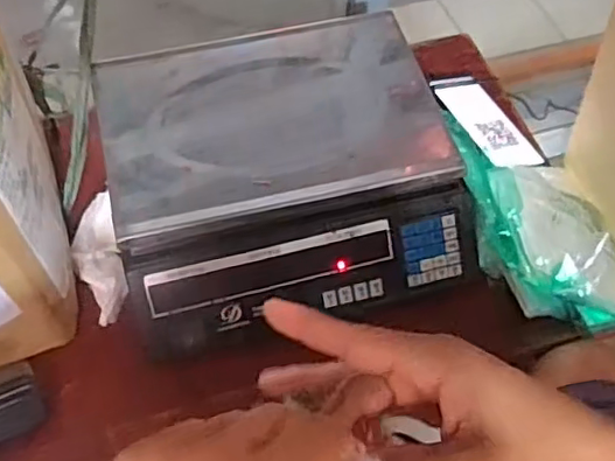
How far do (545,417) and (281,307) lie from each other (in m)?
0.137

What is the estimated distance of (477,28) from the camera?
1.521 meters

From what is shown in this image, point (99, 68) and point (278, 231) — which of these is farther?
point (99, 68)

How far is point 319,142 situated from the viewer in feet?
2.150

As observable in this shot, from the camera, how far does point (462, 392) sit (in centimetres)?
30.7

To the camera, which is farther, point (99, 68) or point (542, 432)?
point (99, 68)

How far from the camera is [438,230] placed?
676mm

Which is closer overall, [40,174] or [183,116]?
[40,174]

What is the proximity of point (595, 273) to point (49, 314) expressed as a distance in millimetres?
531

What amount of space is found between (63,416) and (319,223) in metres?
0.310

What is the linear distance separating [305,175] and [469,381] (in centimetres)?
36.7

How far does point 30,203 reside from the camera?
570mm

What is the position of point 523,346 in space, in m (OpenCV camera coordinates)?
(0.225, 0.121, 0.701)

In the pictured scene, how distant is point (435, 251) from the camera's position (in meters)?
0.679

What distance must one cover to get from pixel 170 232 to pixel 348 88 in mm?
233

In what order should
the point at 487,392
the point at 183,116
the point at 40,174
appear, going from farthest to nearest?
1. the point at 183,116
2. the point at 40,174
3. the point at 487,392

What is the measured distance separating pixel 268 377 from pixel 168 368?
12.15 inches

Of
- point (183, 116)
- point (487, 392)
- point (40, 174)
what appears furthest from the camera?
point (183, 116)

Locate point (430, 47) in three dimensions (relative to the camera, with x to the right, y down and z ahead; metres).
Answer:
(0.168, -0.251, 0.917)

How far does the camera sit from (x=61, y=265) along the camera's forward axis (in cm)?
64.6

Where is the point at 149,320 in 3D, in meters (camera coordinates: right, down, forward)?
(-0.149, 0.085, 0.633)

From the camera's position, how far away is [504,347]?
27.98 inches

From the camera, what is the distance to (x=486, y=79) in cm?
91.0
